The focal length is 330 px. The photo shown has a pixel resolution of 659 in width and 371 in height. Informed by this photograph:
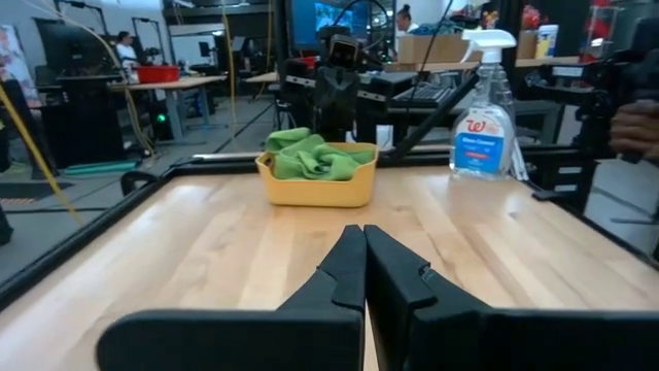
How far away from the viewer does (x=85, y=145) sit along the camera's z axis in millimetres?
3823

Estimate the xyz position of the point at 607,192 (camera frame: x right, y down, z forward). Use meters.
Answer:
(2.231, 0.026, 2.678)

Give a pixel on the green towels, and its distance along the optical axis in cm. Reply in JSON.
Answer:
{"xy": [312, 156], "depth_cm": 58.1}

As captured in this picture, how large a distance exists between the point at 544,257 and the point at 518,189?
237 mm

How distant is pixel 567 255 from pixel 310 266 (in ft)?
1.067

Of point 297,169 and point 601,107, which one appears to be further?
point 601,107

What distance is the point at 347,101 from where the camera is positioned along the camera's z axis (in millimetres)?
552

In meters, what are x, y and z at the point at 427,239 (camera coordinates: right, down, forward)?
(0.133, 0.071, 0.465)

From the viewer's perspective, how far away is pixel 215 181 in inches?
28.56

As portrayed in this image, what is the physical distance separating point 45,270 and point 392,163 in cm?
64.0

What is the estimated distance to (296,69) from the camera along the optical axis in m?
0.577

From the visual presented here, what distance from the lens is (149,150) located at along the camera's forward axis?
433.4 cm

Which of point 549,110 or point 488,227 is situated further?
point 549,110

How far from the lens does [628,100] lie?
27.29 inches

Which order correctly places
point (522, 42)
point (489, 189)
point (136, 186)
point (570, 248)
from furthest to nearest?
point (522, 42) > point (136, 186) > point (489, 189) > point (570, 248)

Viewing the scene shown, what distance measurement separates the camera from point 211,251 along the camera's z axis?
0.460m

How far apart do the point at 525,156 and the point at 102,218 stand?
86.3 centimetres

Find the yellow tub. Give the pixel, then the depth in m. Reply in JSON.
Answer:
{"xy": [313, 191], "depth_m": 0.562}

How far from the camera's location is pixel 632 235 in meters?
2.029
